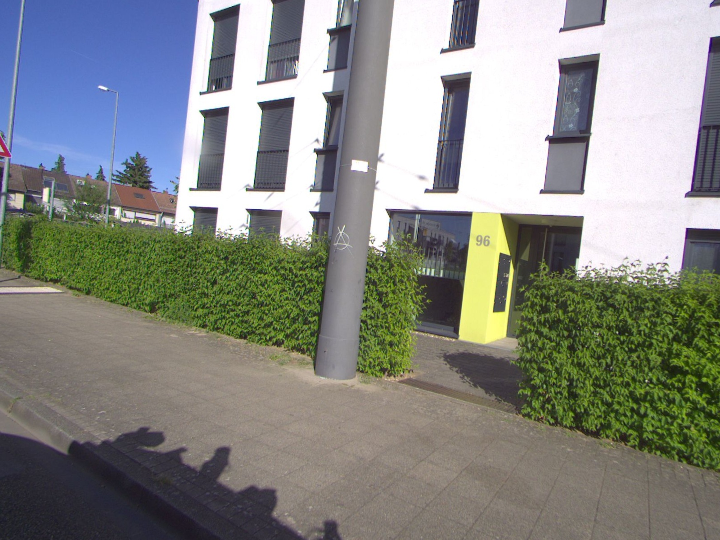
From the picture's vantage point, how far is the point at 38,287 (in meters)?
11.2

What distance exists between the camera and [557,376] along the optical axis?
4383 mm

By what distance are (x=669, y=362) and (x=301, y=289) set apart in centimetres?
449

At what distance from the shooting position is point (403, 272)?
5.75 meters

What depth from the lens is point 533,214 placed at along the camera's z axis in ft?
26.1

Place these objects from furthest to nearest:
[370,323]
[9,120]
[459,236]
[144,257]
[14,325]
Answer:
[9,120]
[459,236]
[144,257]
[14,325]
[370,323]

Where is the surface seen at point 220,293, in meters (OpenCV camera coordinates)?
(-2.26, 0.37, 7.40)

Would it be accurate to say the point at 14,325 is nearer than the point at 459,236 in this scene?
Yes

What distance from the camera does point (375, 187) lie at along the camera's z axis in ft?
18.2

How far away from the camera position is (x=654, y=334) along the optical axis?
391 centimetres

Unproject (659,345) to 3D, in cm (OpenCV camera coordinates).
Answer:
(273, 66, 386)

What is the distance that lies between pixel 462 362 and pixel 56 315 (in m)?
6.89

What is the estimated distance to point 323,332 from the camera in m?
5.45

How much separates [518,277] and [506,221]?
145 centimetres

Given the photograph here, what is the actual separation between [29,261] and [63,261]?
187 cm

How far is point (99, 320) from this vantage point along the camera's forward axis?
7.88m

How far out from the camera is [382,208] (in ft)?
32.4

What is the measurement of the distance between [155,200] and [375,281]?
68724 mm

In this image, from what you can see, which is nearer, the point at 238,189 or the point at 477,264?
the point at 477,264

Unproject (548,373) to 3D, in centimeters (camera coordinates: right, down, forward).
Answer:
(195, 103, 445)

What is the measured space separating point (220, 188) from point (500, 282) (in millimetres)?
8559

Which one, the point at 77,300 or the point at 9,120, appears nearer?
the point at 77,300

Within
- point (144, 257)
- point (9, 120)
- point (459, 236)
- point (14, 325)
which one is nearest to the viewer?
point (14, 325)
